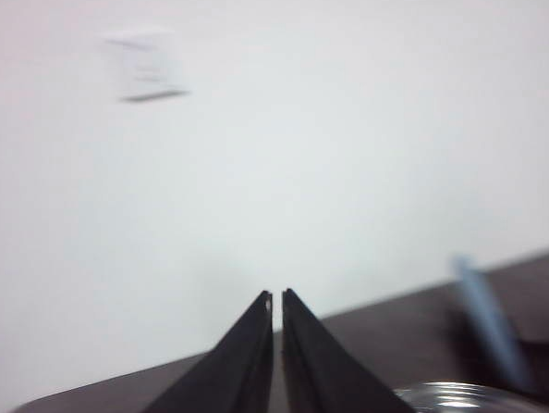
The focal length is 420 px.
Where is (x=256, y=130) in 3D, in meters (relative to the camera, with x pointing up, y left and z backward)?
(0.135, 0.032, -0.741)

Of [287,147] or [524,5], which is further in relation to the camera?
[524,5]

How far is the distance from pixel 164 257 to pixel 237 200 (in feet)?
0.54

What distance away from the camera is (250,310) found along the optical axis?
0.308ft

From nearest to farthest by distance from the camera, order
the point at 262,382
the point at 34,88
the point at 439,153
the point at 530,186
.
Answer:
the point at 262,382
the point at 34,88
the point at 439,153
the point at 530,186

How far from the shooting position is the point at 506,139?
34.56 inches

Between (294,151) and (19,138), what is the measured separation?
441 millimetres

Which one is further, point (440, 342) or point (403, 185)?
point (403, 185)

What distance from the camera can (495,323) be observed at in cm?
54.8

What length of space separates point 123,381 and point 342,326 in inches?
16.39

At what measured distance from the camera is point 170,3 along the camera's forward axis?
670mm

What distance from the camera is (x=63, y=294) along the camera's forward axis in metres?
0.72

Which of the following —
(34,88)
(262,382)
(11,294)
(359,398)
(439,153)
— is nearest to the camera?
(359,398)

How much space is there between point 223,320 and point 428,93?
59.0 cm

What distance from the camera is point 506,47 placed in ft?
2.73

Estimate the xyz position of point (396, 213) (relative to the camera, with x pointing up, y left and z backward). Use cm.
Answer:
(-1.4, -24.9, -84.8)

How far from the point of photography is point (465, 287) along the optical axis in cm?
57.6

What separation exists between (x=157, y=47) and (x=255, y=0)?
0.18m

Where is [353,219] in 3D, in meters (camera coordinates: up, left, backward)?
(-0.025, -0.156, -0.825)

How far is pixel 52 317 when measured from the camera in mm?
720

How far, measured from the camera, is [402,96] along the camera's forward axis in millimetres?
800

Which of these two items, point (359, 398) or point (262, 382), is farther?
point (262, 382)

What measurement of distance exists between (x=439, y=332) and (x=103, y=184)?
0.64 m
